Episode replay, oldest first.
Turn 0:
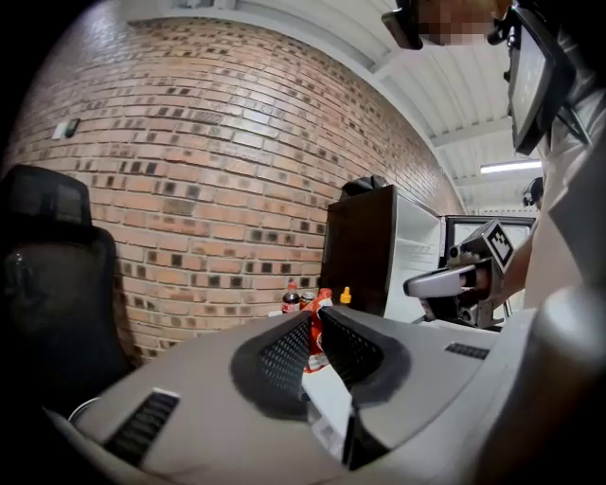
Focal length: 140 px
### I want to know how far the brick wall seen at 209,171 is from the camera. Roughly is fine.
41 centimeters

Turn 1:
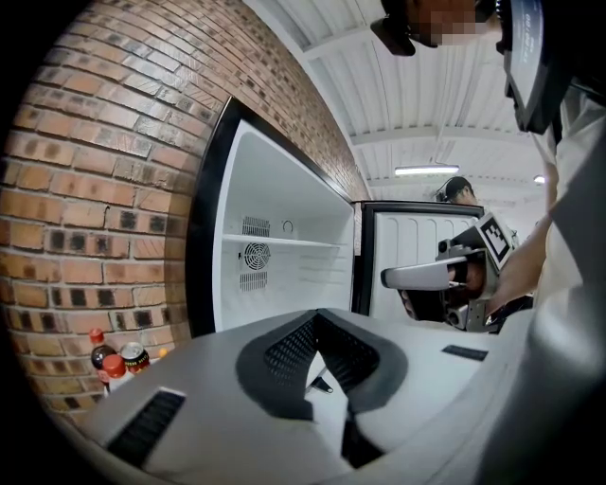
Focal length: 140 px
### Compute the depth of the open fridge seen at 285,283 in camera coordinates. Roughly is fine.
46 centimeters

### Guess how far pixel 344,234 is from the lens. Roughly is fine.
42 centimeters

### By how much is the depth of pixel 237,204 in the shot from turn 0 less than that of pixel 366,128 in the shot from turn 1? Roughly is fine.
129 centimeters

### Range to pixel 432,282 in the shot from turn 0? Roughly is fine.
15 centimeters

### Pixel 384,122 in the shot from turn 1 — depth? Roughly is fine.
159 centimeters

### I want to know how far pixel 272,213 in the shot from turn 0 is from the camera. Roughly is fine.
53 centimeters

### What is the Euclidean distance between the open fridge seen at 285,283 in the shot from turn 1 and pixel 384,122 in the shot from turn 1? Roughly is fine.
239 centimeters

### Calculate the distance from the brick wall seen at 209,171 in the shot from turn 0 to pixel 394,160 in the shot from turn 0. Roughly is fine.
117 centimeters

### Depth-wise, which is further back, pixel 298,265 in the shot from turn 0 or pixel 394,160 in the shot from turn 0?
Pixel 394,160 in the shot from turn 0

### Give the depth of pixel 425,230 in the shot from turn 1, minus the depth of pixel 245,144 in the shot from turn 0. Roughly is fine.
-12 centimeters

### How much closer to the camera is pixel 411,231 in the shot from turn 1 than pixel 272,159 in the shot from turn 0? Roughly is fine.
16 centimeters

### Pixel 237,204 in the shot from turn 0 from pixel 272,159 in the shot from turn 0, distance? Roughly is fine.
23 centimeters

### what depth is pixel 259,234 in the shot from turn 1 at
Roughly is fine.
38 centimeters

